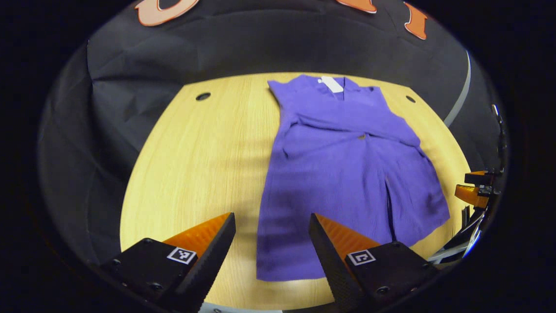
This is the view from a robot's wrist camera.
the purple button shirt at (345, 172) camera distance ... 26.6 cm
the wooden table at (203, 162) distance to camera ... 29.1 cm
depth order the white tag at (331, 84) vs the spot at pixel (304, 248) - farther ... The white tag at (331, 84)
